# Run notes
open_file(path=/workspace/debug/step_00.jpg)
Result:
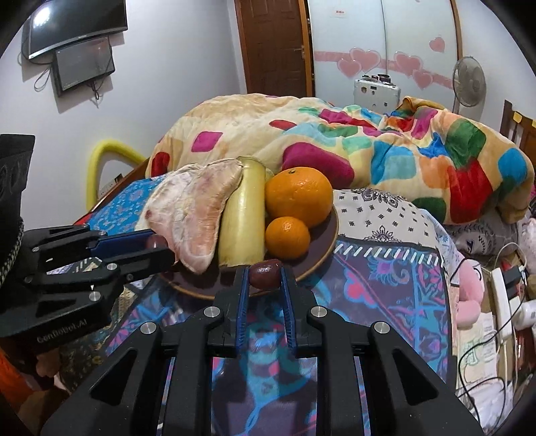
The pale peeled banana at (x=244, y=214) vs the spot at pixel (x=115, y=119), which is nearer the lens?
The pale peeled banana at (x=244, y=214) is closest.
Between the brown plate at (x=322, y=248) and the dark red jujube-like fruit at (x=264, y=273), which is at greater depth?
The brown plate is the farther one.
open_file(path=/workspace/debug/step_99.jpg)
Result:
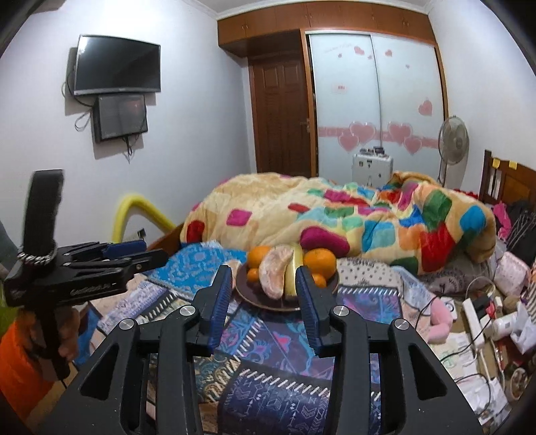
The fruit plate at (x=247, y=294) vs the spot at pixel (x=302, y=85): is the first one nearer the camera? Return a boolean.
True
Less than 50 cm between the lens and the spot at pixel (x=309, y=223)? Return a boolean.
False
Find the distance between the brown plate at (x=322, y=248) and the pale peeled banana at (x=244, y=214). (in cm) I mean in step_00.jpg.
It comes to 6.9 cm.
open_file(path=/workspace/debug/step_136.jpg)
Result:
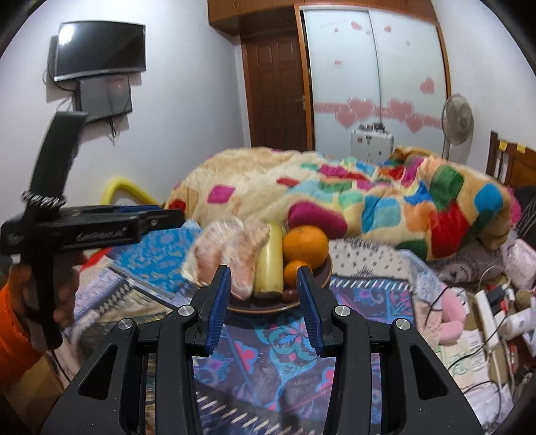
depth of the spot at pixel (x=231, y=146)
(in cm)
The spot at pixel (x=231, y=146) sits about 250.2 cm away.
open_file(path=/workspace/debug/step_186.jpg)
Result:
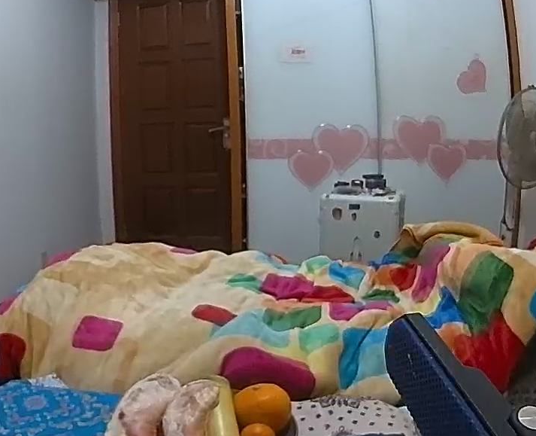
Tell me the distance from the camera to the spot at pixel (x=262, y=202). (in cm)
Maybe 237.3 cm.
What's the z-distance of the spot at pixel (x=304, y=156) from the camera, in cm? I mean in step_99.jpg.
Looks like 266.7 cm.
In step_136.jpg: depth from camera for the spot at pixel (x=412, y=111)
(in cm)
137.4 cm.
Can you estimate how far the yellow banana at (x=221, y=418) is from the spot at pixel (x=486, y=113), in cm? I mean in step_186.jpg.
Straight line: 225.3 cm.
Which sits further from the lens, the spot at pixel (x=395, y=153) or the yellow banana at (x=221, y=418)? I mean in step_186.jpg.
The spot at pixel (x=395, y=153) is deeper.
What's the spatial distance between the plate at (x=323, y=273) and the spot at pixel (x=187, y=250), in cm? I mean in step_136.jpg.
It's about 24.7 cm.
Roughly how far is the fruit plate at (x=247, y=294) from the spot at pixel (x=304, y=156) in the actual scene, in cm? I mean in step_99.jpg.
Looks like 260.7 cm.
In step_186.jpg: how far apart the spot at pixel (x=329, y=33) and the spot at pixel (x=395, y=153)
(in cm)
That's roughly 68.1 cm.
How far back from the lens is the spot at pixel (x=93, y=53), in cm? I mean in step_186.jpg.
282.1 cm from the camera.
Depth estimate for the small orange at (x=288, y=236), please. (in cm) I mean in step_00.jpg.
Depth: 15.7 cm.
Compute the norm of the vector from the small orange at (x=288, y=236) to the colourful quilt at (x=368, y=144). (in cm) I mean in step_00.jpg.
Around 40.2 cm.
